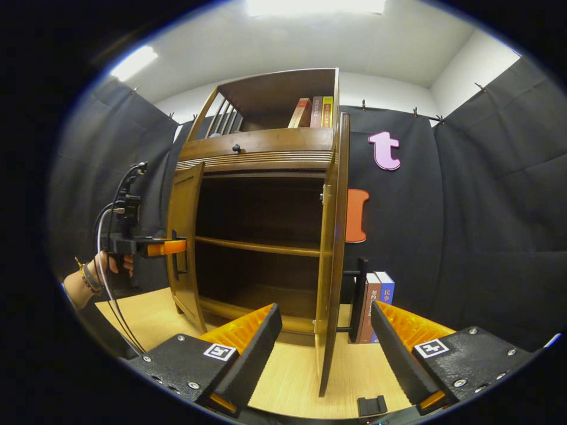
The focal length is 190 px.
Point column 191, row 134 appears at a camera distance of 693 millimetres.
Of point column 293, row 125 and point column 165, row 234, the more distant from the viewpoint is point column 165, row 234.
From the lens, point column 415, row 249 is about 822 millimetres away.
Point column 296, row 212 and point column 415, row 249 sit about 684 millimetres from each other.
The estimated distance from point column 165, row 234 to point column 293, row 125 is 1231 millimetres.
